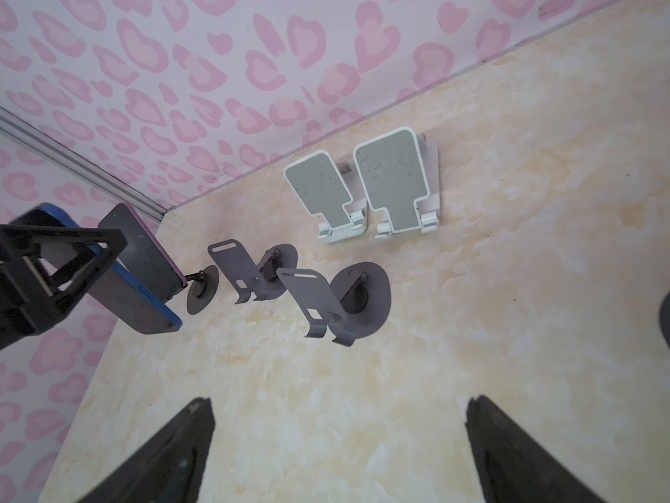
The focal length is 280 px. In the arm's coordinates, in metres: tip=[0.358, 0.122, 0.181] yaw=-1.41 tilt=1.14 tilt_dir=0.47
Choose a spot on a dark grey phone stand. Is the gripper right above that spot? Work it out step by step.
Dark grey phone stand: pixel (352, 299)
Going straight down, the gripper lands at: (457, 432)
Gap right in the image ~ -0.083 m
Gap up in the image ~ 0.121 m
Image right, in the arm's axes = (cos(yaw), sin(yaw)) = (cos(-1.41), sin(-1.41)) = (0.160, -0.987)
Image up, in the arm's axes = (-sin(yaw), cos(yaw)) = (0.987, 0.160)
Move = gap right * image right + gap up * image up = -0.083 * (0.160, -0.987) + 0.121 * (0.987, 0.160) = (0.106, 0.101) m
Goal = tip + move = (0.358, 0.122) + (0.106, 0.101) = (0.464, 0.223) m
Distance to move = sqrt(0.106**2 + 0.101**2) = 0.146 m
Lined up (within 0.02 m)? 0.146 >= 0.02, so no
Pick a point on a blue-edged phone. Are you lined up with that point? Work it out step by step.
Blue-edged phone: pixel (117, 289)
Going straight down, the gripper lands at: (457, 432)
Gap right in the image ~ -0.239 m
Gap up in the image ~ 0.108 m
Image right, in the arm's axes = (cos(yaw), sin(yaw)) = (cos(-1.41), sin(-1.41)) = (0.160, -0.987)
Image up, in the arm's axes = (-sin(yaw), cos(yaw)) = (0.987, 0.160)
Move = gap right * image right + gap up * image up = -0.239 * (0.160, -0.987) + 0.108 * (0.987, 0.160) = (0.068, 0.253) m
Goal = tip + move = (0.358, 0.122) + (0.068, 0.253) = (0.426, 0.375) m
Distance to move = sqrt(0.068**2 + 0.253**2) = 0.262 m
Lined up (within 0.02 m)? 0.262 >= 0.02, so no
